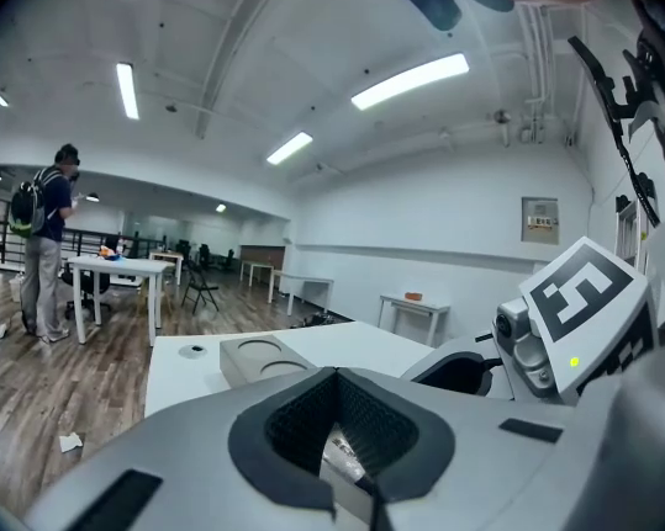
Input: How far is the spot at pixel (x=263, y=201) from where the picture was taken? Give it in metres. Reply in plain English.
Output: The spot at pixel (x=263, y=201) appears at a camera distance of 4.37m.
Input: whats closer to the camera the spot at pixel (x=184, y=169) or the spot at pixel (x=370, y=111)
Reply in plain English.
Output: Between the spot at pixel (x=370, y=111) and the spot at pixel (x=184, y=169), the nearer to the camera turns out to be the spot at pixel (x=370, y=111).
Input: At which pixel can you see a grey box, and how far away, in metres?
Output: (x=265, y=356), 0.29m
